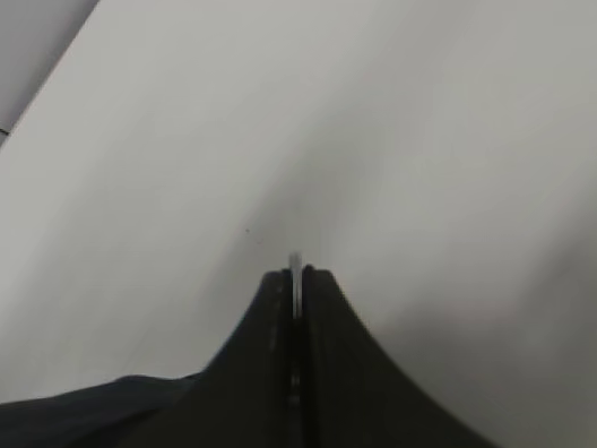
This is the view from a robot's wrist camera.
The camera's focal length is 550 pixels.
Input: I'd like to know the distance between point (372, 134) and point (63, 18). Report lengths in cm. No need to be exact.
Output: Approximately 44 centimetres
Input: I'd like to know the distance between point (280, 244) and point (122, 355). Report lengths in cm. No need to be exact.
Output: Approximately 14 centimetres
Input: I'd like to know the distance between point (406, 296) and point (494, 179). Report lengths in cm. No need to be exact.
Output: Approximately 8 centimetres
